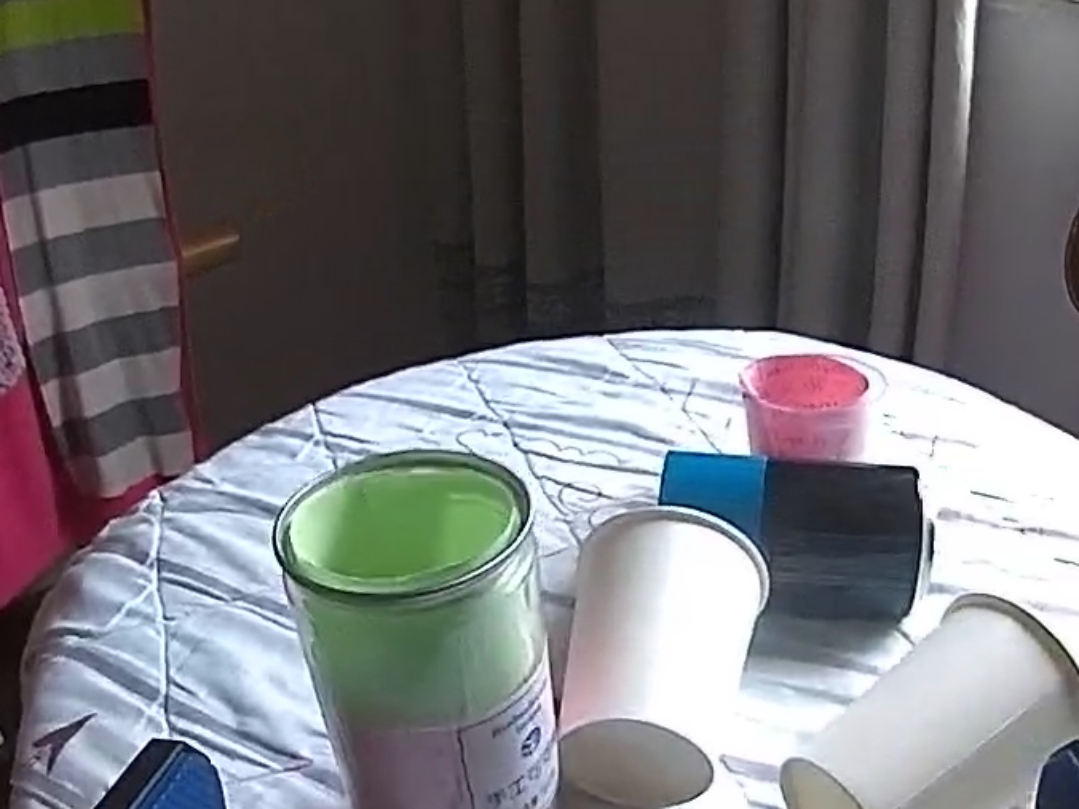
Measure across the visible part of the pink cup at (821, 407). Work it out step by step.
Physical size ≈ 5.7 cm
Edge pixels: (744, 407), (872, 407)
Size in the image = 872 - 744 = 128 px
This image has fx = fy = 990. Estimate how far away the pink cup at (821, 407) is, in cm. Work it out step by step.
Depth = focal length × physical size / size in the image = 990 × 5.7 / 128 = 44.1 cm
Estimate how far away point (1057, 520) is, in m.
0.455
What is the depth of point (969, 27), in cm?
82.5
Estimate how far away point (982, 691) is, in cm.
28.0
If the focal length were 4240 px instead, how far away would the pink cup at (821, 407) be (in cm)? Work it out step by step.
Depth = focal length × physical size / size in the image = 4240 × 5.7 / 128 = 188.8 cm
